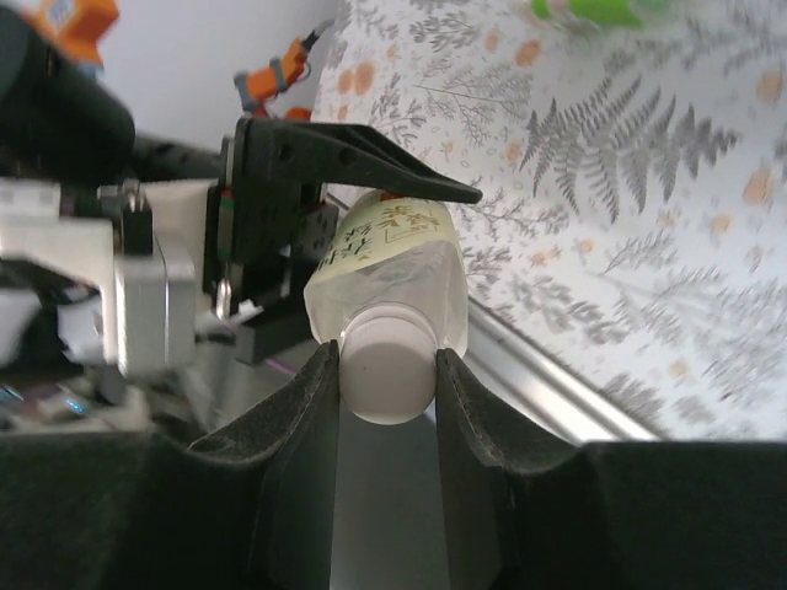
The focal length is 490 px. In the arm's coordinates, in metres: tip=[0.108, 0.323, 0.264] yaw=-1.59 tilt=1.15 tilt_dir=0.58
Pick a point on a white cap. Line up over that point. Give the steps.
White cap: at (389, 341)
Spot straight below the gripper: (390, 355)
Gap right in the picture ≈ 0.011 m
Gap up in the picture ≈ 0.006 m
Picture right, in the arm's axes = (cos(yaw), sin(yaw)) = (cos(-1.59), sin(-1.59)) = (-0.019, -1.000)
Picture up, in the arm's axes = (-sin(yaw), cos(yaw)) = (1.000, -0.019)
Move = gap right × picture right + gap up × picture up = 0.011 × (-0.019, -1.000) + 0.006 × (1.000, -0.019) = (0.006, -0.011) m
Target = tip + move = (0.108, 0.323) + (0.006, -0.011) = (0.114, 0.312) m
Distance to move = √(0.006² + (-0.011)²) = 0.013 m
Lined up before moving (within 0.02 m)? 0.013 < 0.02, so yes
